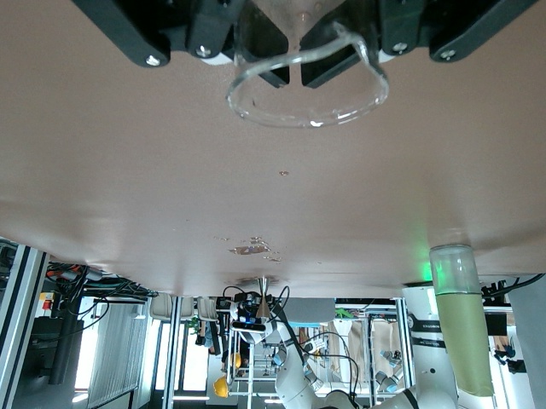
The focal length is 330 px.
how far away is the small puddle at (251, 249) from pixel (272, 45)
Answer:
22.1 inches
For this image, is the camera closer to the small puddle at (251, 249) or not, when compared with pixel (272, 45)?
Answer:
no
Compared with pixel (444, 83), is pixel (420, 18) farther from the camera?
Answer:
no
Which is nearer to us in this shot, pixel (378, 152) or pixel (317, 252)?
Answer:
pixel (378, 152)
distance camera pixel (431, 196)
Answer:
14.7 inches
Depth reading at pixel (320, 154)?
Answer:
11.2 inches
